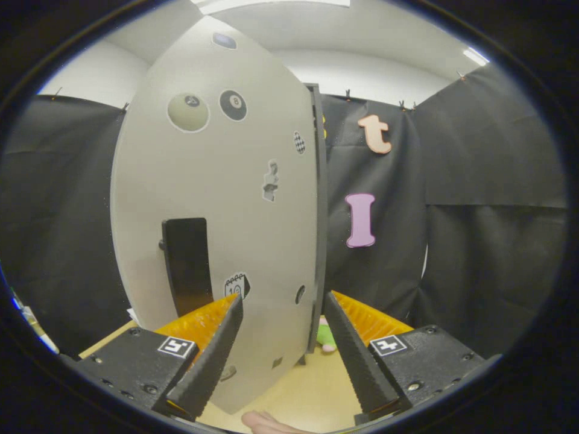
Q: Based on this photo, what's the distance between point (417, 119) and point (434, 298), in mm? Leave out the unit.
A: 1283
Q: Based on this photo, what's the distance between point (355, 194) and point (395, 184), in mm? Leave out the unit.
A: 264
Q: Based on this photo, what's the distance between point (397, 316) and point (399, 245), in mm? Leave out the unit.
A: 599
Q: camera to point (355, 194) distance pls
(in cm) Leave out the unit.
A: 98.5
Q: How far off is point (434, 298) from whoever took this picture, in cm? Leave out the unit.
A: 86.1
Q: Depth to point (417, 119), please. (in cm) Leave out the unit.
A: 92.0
